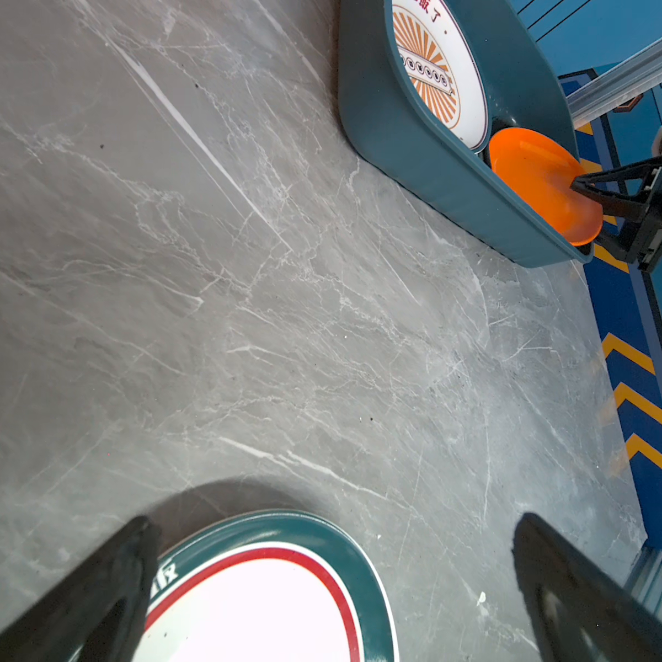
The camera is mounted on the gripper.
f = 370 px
Along where the gripper points, the separation between its tips and the plastic bin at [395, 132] is 0.225 m.
To bring the jaws onto the plastic bin vertically in the wrist view, the gripper should travel 0.084 m up.
To center on the plastic bin, the arm must translate right.
